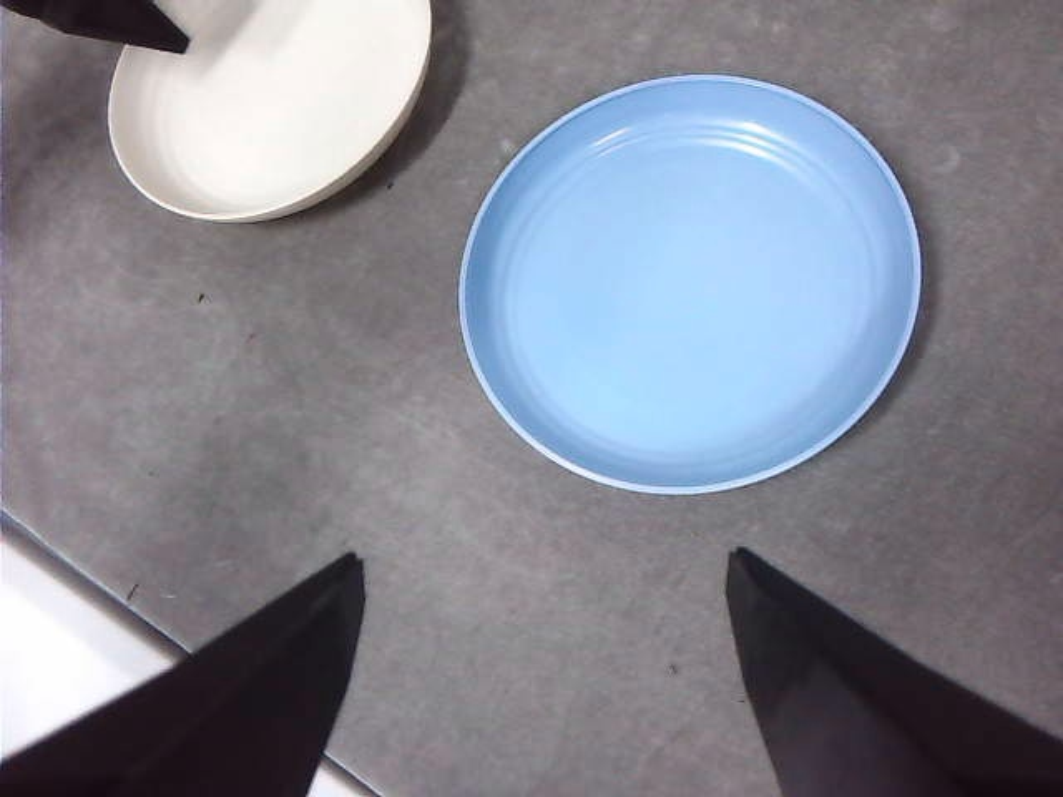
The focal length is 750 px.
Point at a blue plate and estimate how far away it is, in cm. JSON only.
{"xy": [688, 299], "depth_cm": 34.9}
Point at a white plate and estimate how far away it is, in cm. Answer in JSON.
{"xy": [289, 92], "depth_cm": 43.6}
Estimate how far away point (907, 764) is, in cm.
7.2
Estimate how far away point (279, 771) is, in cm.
9.3
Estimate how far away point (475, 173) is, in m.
0.399
